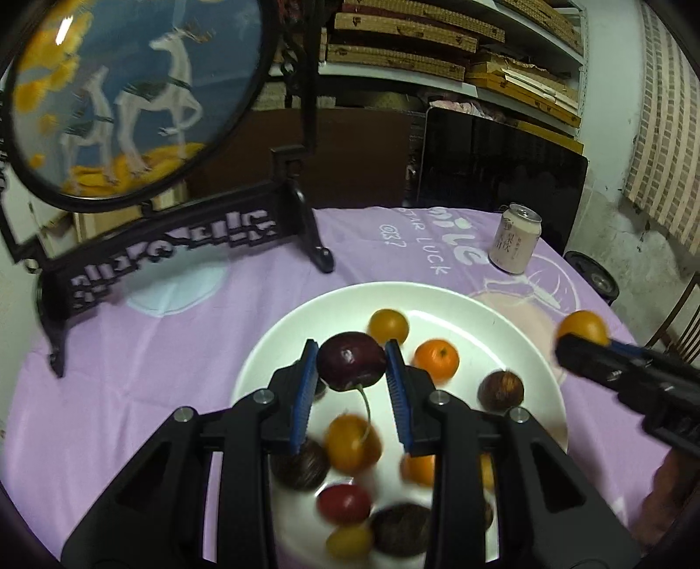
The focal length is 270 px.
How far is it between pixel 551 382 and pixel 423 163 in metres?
0.87

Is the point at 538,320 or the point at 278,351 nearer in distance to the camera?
the point at 278,351

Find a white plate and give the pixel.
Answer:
(490,307)

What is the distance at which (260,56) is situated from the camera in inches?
7.42

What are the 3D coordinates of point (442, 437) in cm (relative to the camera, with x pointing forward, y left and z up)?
(6.2, -2.6, -4.5)

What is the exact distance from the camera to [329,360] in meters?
0.11

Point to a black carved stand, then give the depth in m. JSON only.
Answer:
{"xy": [169, 227], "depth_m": 0.243}

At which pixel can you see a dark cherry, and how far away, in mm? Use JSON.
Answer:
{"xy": [350, 366], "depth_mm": 104}

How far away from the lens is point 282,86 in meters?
0.76

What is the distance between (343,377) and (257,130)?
3.135 feet

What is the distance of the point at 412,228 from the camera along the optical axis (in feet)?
1.37

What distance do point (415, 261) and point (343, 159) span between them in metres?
0.69

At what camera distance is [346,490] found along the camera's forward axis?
0.382ft

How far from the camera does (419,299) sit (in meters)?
0.26

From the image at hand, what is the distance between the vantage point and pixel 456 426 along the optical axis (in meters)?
0.06

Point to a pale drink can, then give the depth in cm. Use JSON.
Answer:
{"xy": [514, 241], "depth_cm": 32.0}

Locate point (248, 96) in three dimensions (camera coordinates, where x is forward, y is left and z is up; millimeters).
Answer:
(213, 102, 182)

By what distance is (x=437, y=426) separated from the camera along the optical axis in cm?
6.7

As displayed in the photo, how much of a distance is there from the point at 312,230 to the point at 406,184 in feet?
2.65

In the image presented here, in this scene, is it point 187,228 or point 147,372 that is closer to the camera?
point 147,372

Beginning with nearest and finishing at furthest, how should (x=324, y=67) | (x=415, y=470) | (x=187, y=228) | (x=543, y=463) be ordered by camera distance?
(x=543, y=463) < (x=415, y=470) < (x=187, y=228) < (x=324, y=67)
